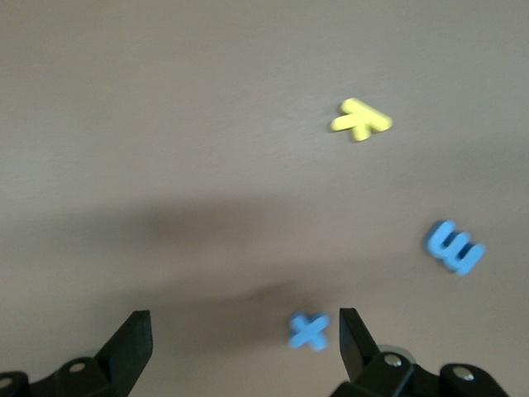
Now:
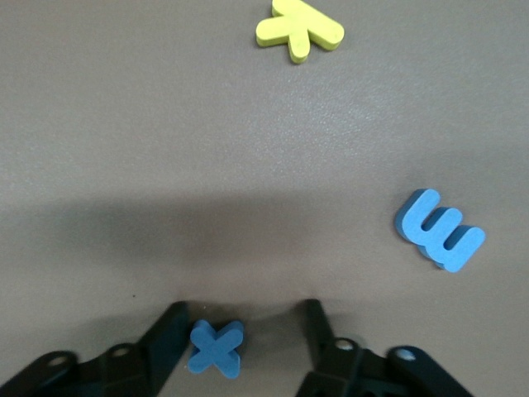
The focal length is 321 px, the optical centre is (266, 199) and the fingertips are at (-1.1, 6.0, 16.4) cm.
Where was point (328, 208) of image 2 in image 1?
[376, 232]
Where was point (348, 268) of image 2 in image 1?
[391, 274]
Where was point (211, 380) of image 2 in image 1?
[302, 353]
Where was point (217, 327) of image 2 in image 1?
[310, 316]
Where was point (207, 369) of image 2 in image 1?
[301, 345]
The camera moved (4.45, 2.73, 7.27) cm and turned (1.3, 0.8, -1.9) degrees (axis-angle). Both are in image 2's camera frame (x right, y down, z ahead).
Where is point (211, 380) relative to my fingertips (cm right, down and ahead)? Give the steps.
Same point in image 1: (302, 353)
Lens distortion: small
Without the rotation = (302, 353) rotated by (-1.3, -0.8, 1.9) degrees = (293, 363)
Disparity in x = 293 - 211 = 82 px
Pixels from centre = 293 - 266 = 27 px
Depth = (focal length × move right - pixels from centre × move ahead) / disparity = (321 × 4.45 - 27 × 7.27) / 82 = (1428.45 - 196.29) / 82 = 1232.16 / 82 = 15.0 cm
Right of the camera = (x - centre x) × depth / focal length = (211 - 266) × 15.0 / 321 = -2.6 cm
Down from the camera = (y - centre y) × depth / focal length = (380 - 199) × 15.0 / 321 = 8.5 cm
From the fingertips = (right, down, depth) - fingertips = (-2.6, 8.5, 15.0) - (-1.1, 6.0, 16.4) = (-1.5, 2.5, -1.4) cm
Between the fingers? no
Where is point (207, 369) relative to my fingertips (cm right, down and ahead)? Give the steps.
Same point in image 1: (301, 345)
Lens distortion: small
Without the rotation = (301, 345) rotated by (-1.3, -0.8, 1.9) degrees = (292, 355)
Disparity in x = 292 - 207 = 85 px
Pixels from centre = 292 - 266 = 26 px
Depth = (focal length × move right - pixels from centre × move ahead) / disparity = (321 × 4.45 - 26 × 7.27) / 85 = (1428.45 - 189.02) / 85 = 1239.43 / 85 = 14.6 cm
Right of the camera = (x - centre x) × depth / focal length = (207 - 266) × 14.6 / 321 = -2.7 cm
Down from the camera = (y - centre y) × depth / focal length = (369 - 199) × 14.6 / 321 = 7.7 cm
From the fingertips = (right, down, depth) - fingertips = (-2.7, 7.7, 14.6) - (-1.1, 6.0, 16.4) = (-1.6, 1.7, -1.8) cm
Between the fingers? maybe
